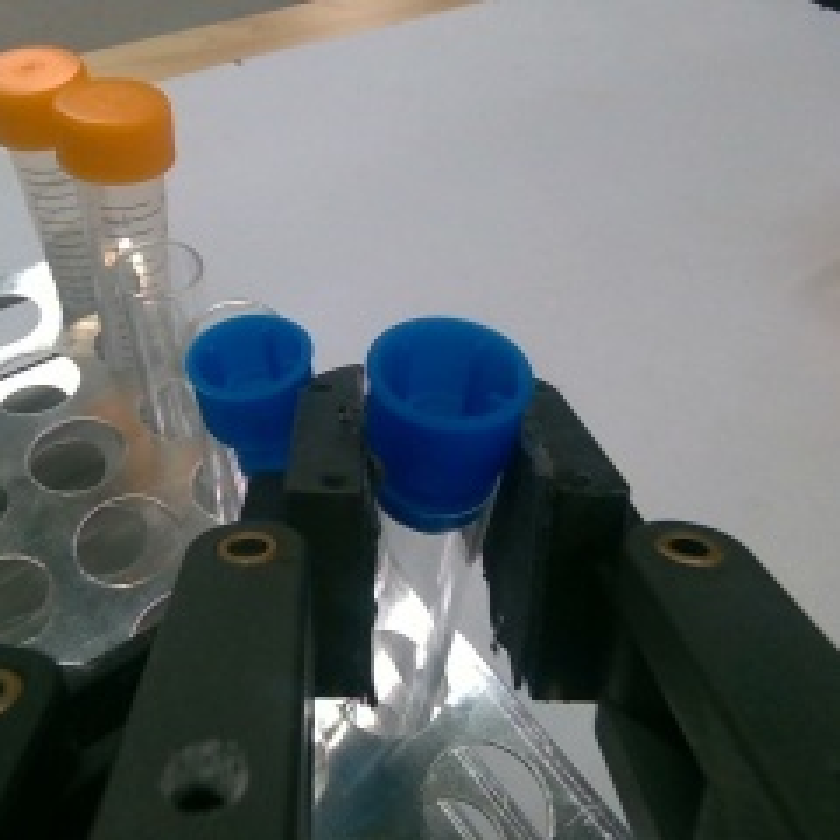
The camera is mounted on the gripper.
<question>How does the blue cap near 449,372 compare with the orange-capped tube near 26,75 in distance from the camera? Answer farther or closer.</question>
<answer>closer</answer>
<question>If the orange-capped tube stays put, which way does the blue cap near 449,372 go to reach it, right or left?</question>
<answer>left</answer>
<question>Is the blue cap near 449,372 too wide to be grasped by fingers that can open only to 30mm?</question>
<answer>no</answer>
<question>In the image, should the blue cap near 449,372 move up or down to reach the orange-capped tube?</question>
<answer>up</answer>
